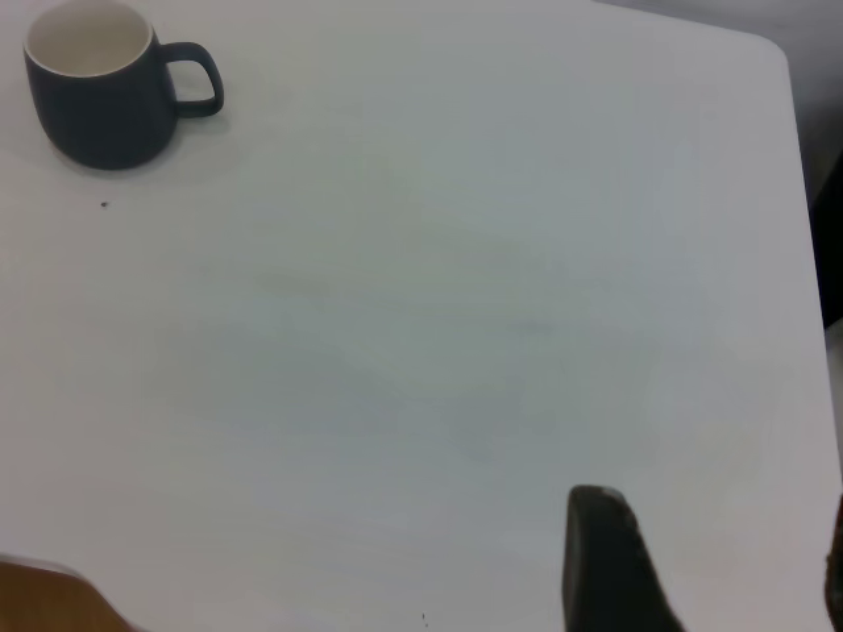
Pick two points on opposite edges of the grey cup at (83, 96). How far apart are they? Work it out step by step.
Actual size ≈ 10.0 cm
Endpoints: (42, 126), (159, 42)
Size in the image = sqrt((159 - 42)^2 + (126 - 42)^2) = 144 px
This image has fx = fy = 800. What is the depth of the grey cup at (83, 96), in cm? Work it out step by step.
Depth = focal length * actual size / size in the image = 800 * 10.0 / 144 = 55.6 cm
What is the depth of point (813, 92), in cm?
78.2
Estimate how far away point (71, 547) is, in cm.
43.6
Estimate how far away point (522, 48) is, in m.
0.668
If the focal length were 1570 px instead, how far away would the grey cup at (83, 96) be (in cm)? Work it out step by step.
Depth = focal length * actual size / size in the image = 1570 * 10.0 / 144 = 109.0 cm
